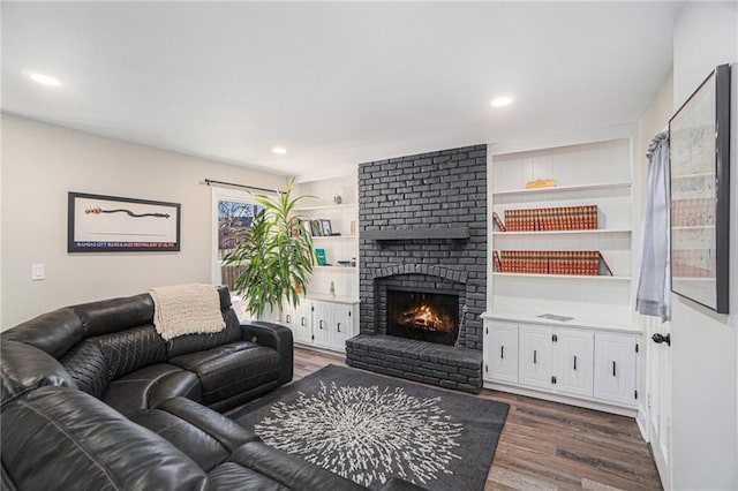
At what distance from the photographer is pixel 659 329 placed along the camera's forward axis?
2396mm

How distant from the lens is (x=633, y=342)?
9.52ft

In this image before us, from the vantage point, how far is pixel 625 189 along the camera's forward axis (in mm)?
3264

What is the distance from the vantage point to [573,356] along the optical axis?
123 inches

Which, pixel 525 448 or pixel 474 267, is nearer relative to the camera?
pixel 525 448

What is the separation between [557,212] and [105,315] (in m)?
4.05

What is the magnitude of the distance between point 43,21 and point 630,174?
4251 mm

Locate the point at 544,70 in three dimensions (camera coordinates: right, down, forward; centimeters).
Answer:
(106, -106, 211)

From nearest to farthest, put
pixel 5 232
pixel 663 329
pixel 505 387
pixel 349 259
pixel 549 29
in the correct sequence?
pixel 549 29 → pixel 663 329 → pixel 5 232 → pixel 505 387 → pixel 349 259

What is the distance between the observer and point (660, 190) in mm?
2121

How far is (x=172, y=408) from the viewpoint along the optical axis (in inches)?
83.3

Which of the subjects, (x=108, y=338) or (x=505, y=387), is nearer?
(x=108, y=338)

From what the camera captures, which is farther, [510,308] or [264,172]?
[264,172]

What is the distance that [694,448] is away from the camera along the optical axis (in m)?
1.36

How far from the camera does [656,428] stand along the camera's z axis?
2.29 m

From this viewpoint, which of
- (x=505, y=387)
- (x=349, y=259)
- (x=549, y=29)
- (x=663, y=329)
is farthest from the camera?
(x=349, y=259)

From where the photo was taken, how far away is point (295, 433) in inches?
104

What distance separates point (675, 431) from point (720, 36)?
1.65 metres

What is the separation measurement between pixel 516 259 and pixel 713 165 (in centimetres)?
257

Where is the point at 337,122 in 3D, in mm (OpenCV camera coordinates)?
(-275, -1067, 3029)

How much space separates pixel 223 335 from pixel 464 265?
8.57ft

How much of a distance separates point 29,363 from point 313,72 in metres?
2.01

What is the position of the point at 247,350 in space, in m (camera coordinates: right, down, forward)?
(-1.13, 0.98, 3.24)
